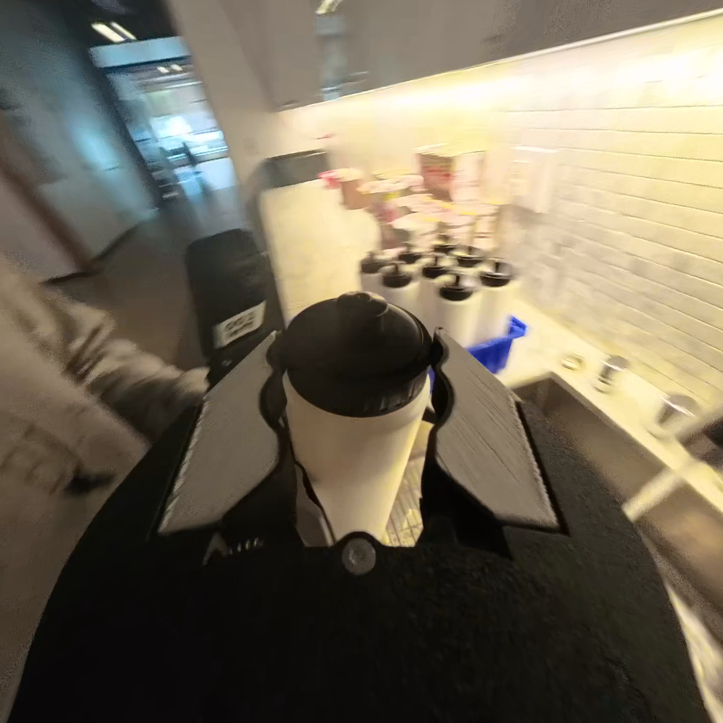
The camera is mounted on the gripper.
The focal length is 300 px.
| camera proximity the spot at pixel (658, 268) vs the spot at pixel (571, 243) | The spot at pixel (658, 268) |
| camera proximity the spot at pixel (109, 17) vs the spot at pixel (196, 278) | The spot at pixel (196, 278) |
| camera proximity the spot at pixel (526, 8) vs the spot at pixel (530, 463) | The spot at pixel (530, 463) |
